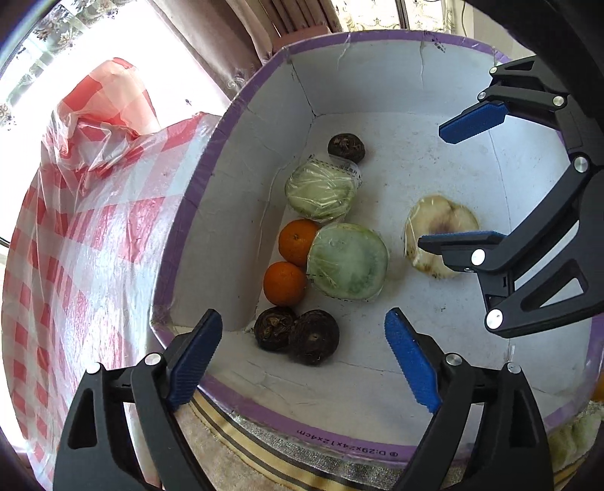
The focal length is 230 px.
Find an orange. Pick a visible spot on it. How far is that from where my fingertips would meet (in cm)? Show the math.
Where the fingertips would meet: at (302, 311), depth ~ 13.1 cm
Orange: at (284, 283), depth ~ 18.4 cm
Forward = object depth - fingertip depth = 18.4 - 13.1 = 5.3 cm
Right of the fingertips ~ -1.5 cm
Down from the fingertips ~ -0.8 cm
Total distance = sqrt(forward**2 + right**2 + down**2) = sqrt(5.3**2 + (-1.5)**2 + (-0.8)**2) = 5.6 cm
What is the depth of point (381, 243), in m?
0.166
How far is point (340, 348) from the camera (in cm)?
18.0
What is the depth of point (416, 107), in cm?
22.6
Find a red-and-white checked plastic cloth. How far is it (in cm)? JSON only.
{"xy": [108, 263], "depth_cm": 16.6}
